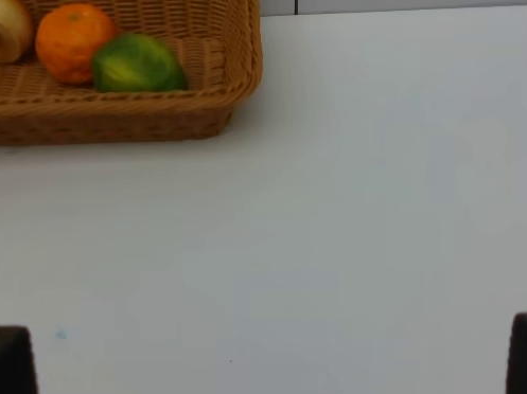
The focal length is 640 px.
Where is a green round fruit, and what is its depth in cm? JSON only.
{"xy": [136, 61], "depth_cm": 50.6}
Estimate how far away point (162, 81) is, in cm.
50.9
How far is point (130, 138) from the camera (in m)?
0.54
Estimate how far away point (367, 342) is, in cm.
41.1
